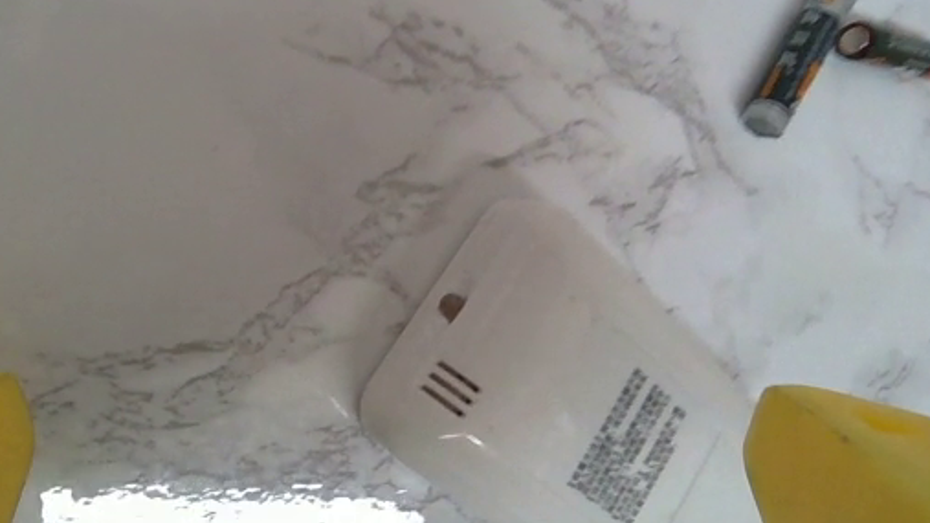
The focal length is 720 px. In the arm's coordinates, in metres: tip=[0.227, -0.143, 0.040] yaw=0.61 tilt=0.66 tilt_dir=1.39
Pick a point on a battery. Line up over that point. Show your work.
Battery: at (808, 41)
Spot straight below the gripper: (298, 353)
Offset right in the picture ~ 0.124 m
Offset up in the picture ~ 0.061 m
Picture right, in the arm's axes = (cos(yaw), sin(yaw)) = (cos(0.61), sin(0.61)) = (0.820, 0.573)
Picture up, in the arm's axes = (-sin(yaw), cos(yaw)) = (-0.573, 0.820)
Move = offset right * picture right + offset up * picture up = 0.124 * (0.820, 0.573) + 0.061 * (-0.573, 0.820) = (0.067, 0.121) m
Target = tip + move = (0.227, -0.143) + (0.067, 0.121) = (0.294, -0.022) m
Distance to move = sqrt(0.067**2 + 0.121**2) = 0.138 m
Lined up to begin with (within 0.02 m)? 0.138 >= 0.02, so no
